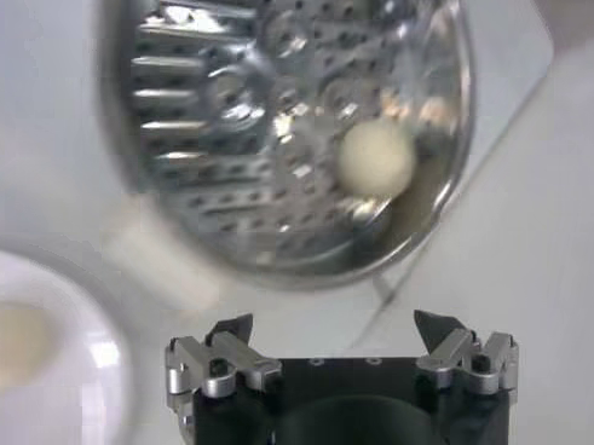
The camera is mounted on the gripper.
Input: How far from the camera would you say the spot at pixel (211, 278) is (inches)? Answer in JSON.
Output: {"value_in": 11.0}
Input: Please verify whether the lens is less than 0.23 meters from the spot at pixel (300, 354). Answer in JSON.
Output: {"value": false}
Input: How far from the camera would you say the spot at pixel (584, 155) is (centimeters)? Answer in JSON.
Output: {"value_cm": 53.8}
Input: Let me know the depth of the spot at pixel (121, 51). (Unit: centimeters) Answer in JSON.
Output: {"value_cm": 28.4}
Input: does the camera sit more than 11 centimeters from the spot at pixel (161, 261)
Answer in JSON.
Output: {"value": true}
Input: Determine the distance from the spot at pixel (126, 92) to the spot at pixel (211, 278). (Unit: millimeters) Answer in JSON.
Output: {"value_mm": 145}
